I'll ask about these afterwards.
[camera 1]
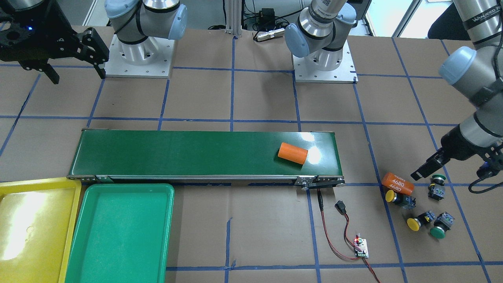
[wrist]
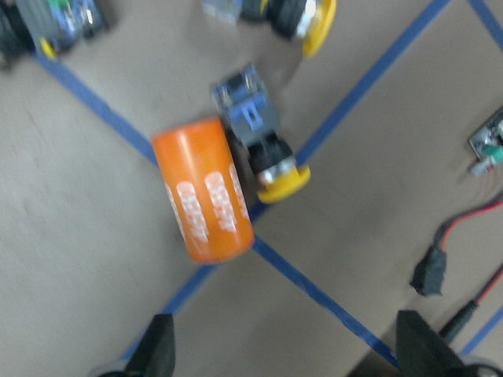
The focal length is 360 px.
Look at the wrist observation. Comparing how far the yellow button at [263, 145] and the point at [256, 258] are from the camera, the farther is the point at [256, 258].
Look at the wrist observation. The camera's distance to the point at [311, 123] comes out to 26.7 cm.
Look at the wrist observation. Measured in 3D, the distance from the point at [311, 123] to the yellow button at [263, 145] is 5.4 cm.
